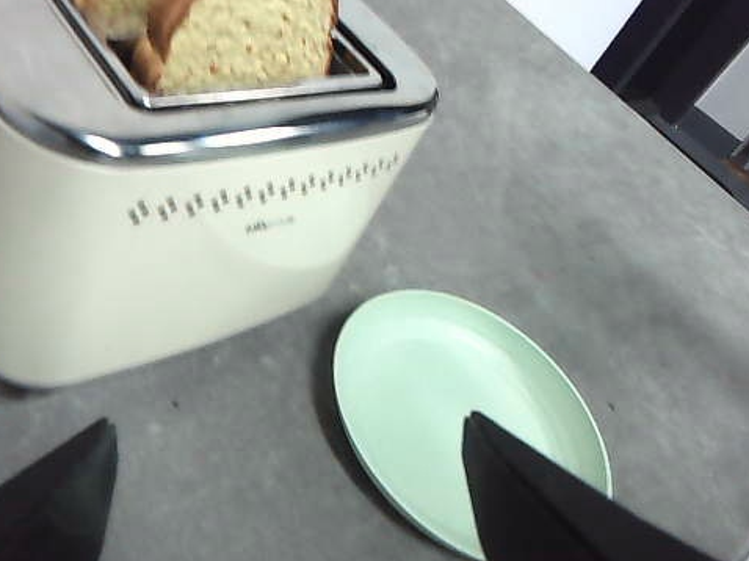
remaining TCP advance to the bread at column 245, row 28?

Approximately 240 mm

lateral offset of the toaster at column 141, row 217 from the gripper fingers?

64 mm to the left

